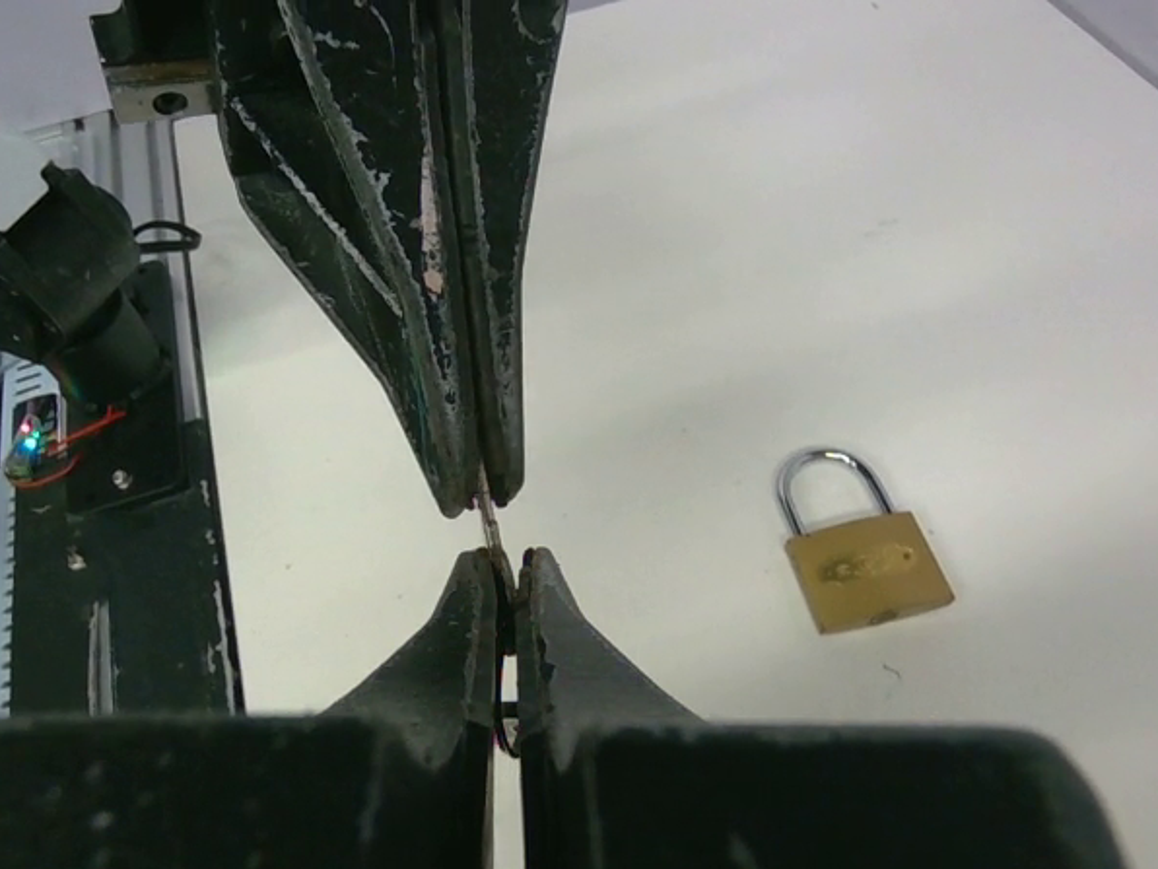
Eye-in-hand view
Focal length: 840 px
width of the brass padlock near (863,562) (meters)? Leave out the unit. 0.066
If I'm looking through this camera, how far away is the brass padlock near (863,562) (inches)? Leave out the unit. 16.3
